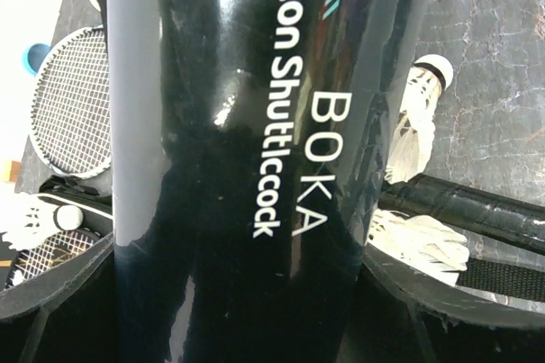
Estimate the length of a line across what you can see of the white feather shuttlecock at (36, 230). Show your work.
True size ≈ 5.5 cm
Edges: (32, 248), (44, 201)
Size in the image = √((44 − 32)² + (248 − 201)²) = 49 px
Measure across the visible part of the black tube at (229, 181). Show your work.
True size ≈ 5.8 cm
Edges: (113, 181), (380, 181)
Size in the image = 380 − 113 = 267 px
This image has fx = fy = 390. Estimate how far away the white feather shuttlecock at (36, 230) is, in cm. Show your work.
Depth = focal length × true size / size in the image = 390 × 5.5 / 49 = 43.8 cm
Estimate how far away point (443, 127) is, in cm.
25.5
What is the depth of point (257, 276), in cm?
7.8
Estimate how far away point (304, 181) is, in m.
0.072
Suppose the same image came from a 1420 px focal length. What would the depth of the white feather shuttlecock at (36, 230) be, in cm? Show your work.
Depth = focal length × true size / size in the image = 1420 × 5.5 / 49 = 159.4 cm
